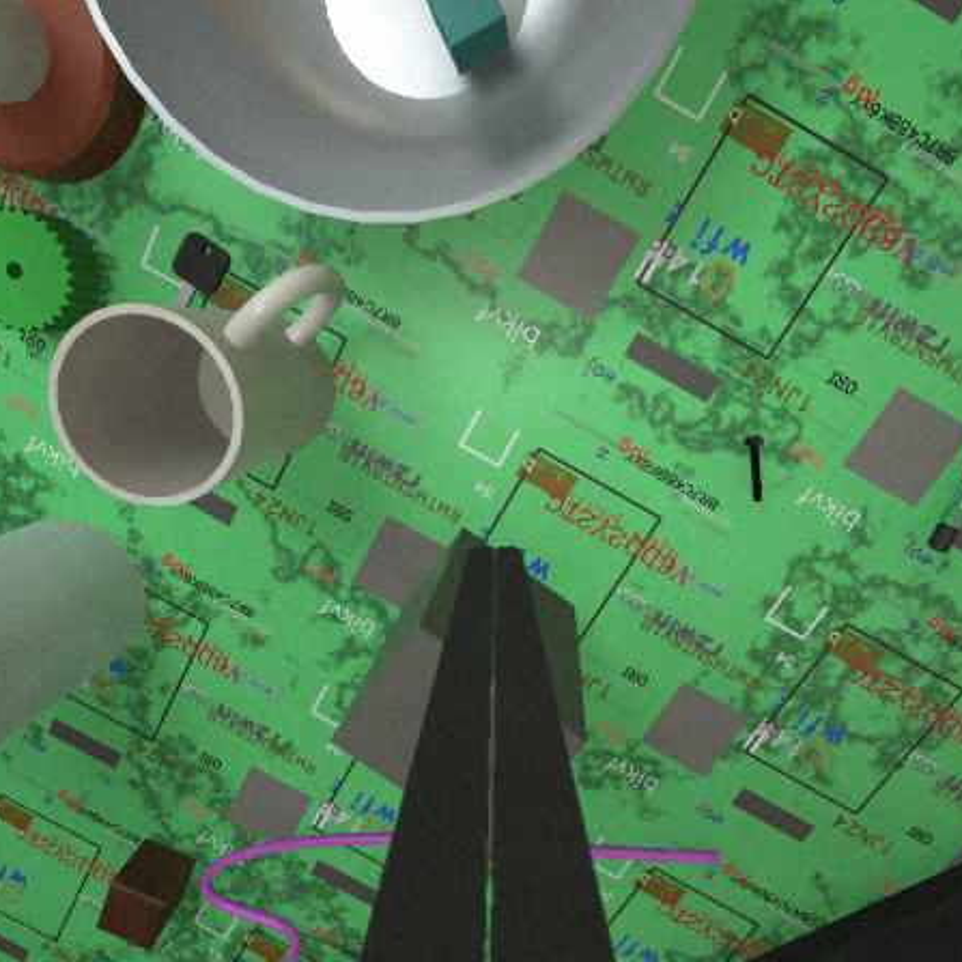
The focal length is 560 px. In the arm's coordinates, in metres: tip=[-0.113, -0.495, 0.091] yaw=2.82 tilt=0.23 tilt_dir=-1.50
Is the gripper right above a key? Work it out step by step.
Key: at (199, 267)
Where the gripper would land: (522, 445)
Error right in the picture: about -0.143 m
Error up in the picture: about 0.075 m
Picture right, in the arm's axes = (cos(yaw), sin(yaw)) = (cos(2.82), sin(2.82)) = (-0.949, 0.316)
Picture up, in the arm's axes = (-sin(yaw), cos(yaw)) = (-0.316, -0.949)
Move = error right * picture right + error up * picture up = -0.143 * (-0.949, 0.316) + 0.075 * (-0.316, -0.949) = (0.112, -0.116) m
Target = tip + move = (-0.113, -0.495) + (0.112, -0.116) = (-0.001, -0.611) m
Length of the move = sqrt(0.112^2 + (-0.116)^2) = 0.161 m
Lined up (within 0.02 m)? 0.161 >= 0.02, so no
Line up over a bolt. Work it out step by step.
Bolt: at (756, 476)
Where the gripper would land: (522, 445)
Error right in the picture: about 0.101 m
Error up in the picture: about -0.010 m
Picture right, in the arm's axes = (cos(yaw), sin(yaw)) = (cos(2.82), sin(2.82)) = (-0.949, 0.316)
Picture up, in the arm's axes = (-sin(yaw), cos(yaw)) = (-0.316, -0.949)
Move = error right * picture right + error up * picture up = 0.101 * (-0.949, 0.316) + (-0.010) * (-0.316, -0.949) = (-0.093, 0.041) m
Target = tip + move = (-0.113, -0.495) + (-0.093, 0.041) = (-0.206, -0.454) m
Length of the move = sqrt((-0.093)^2 + 0.041^2) = 0.102 m
Already lined up (within 0.02 m)? 0.102 >= 0.02, so no
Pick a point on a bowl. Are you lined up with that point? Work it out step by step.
Bowl: at (366, 61)
Where the gripper would land: (522, 445)
Error right in the picture: about -0.065 m
Error up in the picture: about 0.154 m
Picture right, in the arm's axes = (cos(yaw), sin(yaw)) = (cos(2.82), sin(2.82)) = (-0.949, 0.316)
Picture up, in the arm's axes = (-sin(yaw), cos(yaw)) = (-0.316, -0.949)
Move = error right * picture right + error up * picture up = -0.065 * (-0.949, 0.316) + 0.154 * (-0.316, -0.949) = (0.013, -0.167) m
Target = tip + move = (-0.113, -0.495) + (0.013, -0.167) = (-0.100, -0.662) m
Length of the move = sqrt(0.013^2 + (-0.167)^2) = 0.168 m
Lined up (within 0.02 m)? 0.168 >= 0.02, so no
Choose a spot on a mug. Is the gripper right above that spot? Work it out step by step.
Mug: at (177, 397)
Where the gripper would land: (522, 445)
Error right in the picture: about -0.147 m
Error up in the picture: about 0.021 m
Picture right, in the arm's axes = (cos(yaw), sin(yaw)) = (cos(2.82), sin(2.82)) = (-0.949, 0.316)
Picture up, in the arm's axes = (-sin(yaw), cos(yaw)) = (-0.316, -0.949)
Move = error right * picture right + error up * picture up = -0.147 * (-0.949, 0.316) + 0.021 * (-0.316, -0.949) = (0.133, -0.066) m
Target = tip + move = (-0.113, -0.495) + (0.133, -0.066) = (0.020, -0.561) m
Length of the move = sqrt(0.133^2 + (-0.066)^2) = 0.148 m
Lined up (within 0.02 m)? 0.148 >= 0.02, so no
